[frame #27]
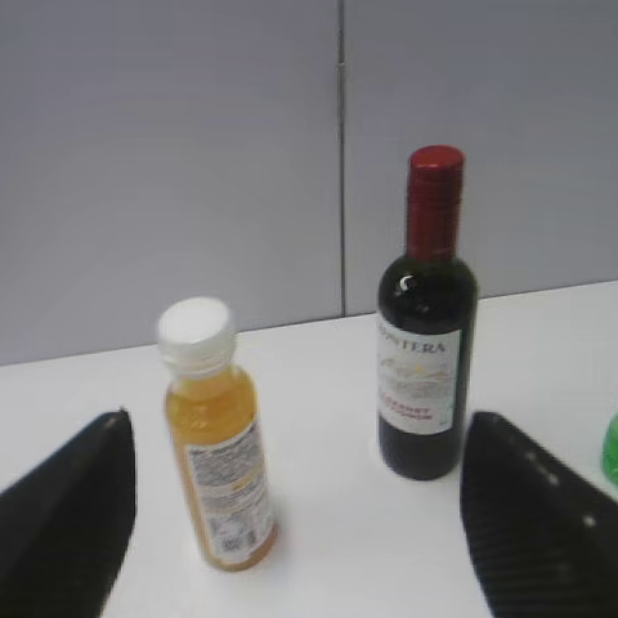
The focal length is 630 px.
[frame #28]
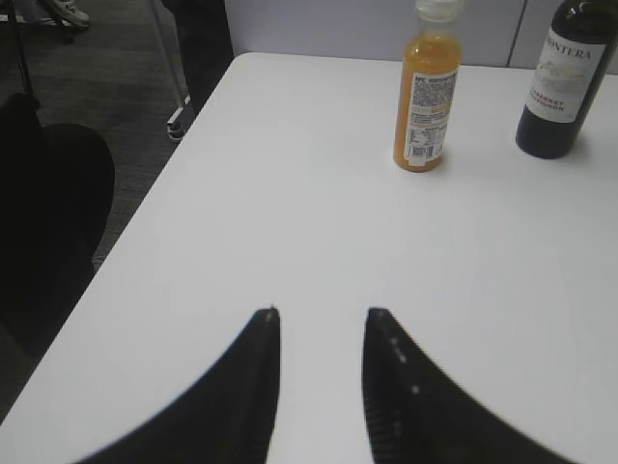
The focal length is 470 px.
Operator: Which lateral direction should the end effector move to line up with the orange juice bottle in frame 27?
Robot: left
